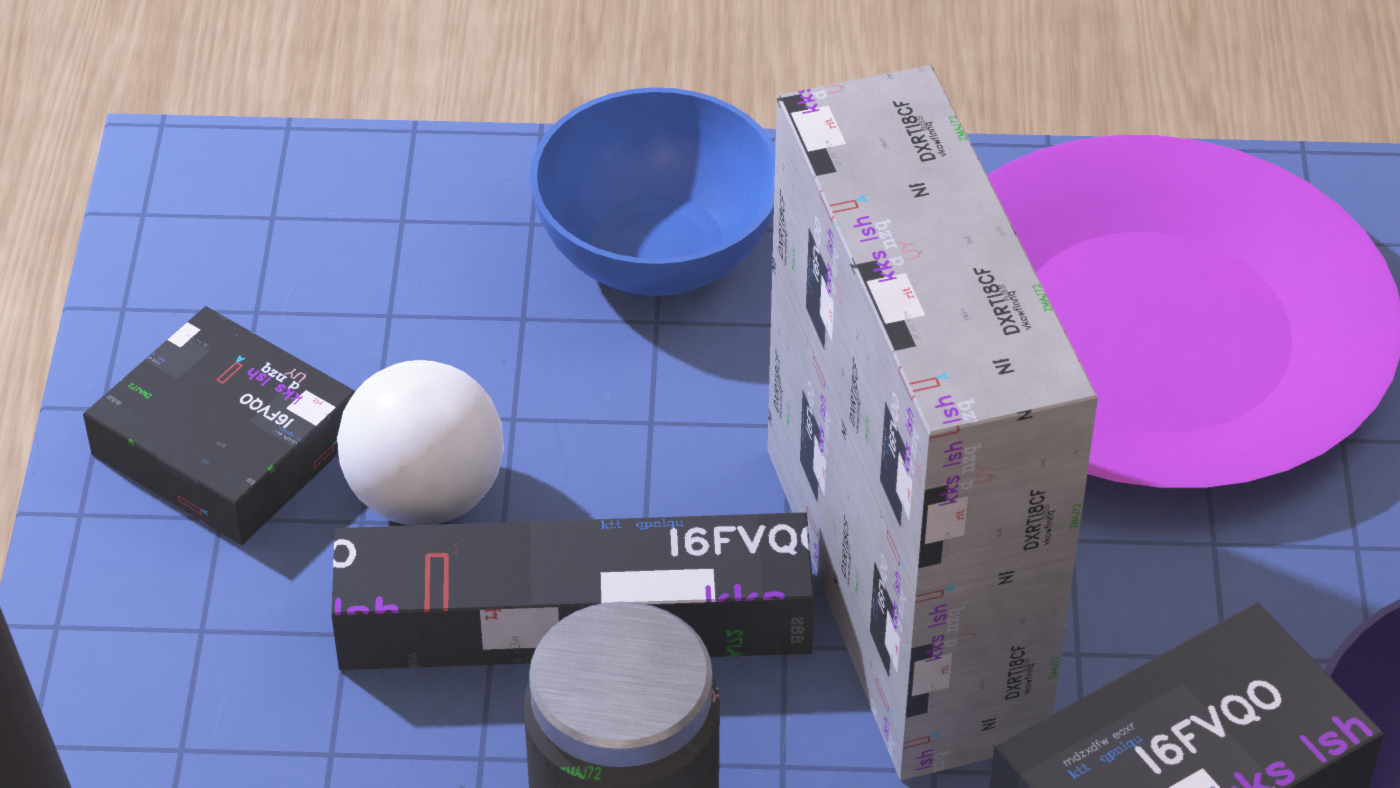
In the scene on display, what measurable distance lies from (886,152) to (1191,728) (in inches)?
9.86

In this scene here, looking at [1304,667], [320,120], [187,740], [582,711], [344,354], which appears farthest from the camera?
[320,120]

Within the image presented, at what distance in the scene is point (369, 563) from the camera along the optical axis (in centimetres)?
123.7

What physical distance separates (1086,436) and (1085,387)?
0.021m

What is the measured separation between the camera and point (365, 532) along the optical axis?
1248mm

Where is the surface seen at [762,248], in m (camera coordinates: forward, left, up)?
(1.403, -0.028, 0.064)

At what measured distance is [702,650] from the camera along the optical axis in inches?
44.47

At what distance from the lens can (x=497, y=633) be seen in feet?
4.052

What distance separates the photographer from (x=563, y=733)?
110.8cm

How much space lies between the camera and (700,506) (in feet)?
4.281

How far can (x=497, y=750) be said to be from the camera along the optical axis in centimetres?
122.3

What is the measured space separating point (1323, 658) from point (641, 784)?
0.301 meters

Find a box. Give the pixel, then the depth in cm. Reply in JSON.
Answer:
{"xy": [563, 572], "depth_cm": 123.5}

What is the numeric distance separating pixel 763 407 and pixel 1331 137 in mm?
1386

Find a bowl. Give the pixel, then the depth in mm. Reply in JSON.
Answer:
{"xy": [655, 188], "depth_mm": 1418}

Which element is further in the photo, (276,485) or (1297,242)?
(1297,242)

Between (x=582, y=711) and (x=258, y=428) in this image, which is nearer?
(x=582, y=711)

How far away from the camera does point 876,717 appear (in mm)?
1230

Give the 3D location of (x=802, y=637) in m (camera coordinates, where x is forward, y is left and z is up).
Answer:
(1.245, -0.040, -0.095)
